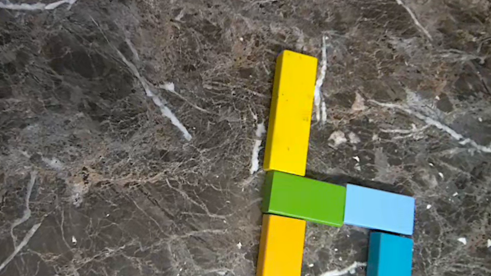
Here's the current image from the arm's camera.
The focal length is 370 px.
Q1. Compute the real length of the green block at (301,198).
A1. My estimate is 0.065 meters.

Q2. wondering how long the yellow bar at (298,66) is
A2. About 0.089 meters.

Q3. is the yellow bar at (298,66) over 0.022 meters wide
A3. yes

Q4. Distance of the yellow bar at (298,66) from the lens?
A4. Approximately 0.290 meters.

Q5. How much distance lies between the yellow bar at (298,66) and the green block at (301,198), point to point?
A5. Straight line: 0.097 meters.

